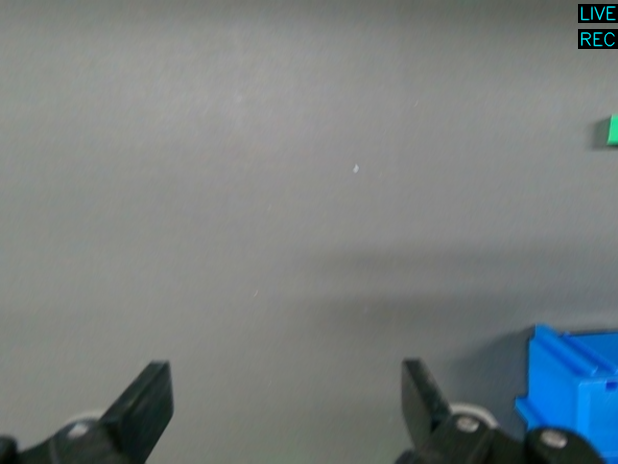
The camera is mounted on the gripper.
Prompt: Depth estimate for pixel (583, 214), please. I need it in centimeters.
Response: 55.3 centimeters

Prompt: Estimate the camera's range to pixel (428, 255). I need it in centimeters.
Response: 56.6 centimeters

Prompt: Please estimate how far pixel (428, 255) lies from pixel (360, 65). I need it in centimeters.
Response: 27.2 centimeters

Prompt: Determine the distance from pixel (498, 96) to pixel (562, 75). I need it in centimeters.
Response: 8.6 centimeters

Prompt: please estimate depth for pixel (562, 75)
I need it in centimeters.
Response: 52.1 centimeters

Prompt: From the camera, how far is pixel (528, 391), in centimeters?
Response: 58.7 centimeters

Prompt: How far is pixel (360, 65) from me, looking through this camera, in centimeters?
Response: 52.3 centimeters

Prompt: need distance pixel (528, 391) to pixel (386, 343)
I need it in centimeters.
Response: 22.2 centimeters

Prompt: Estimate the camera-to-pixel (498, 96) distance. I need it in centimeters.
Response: 52.7 centimeters

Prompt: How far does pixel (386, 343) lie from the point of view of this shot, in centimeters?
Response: 59.0 centimeters

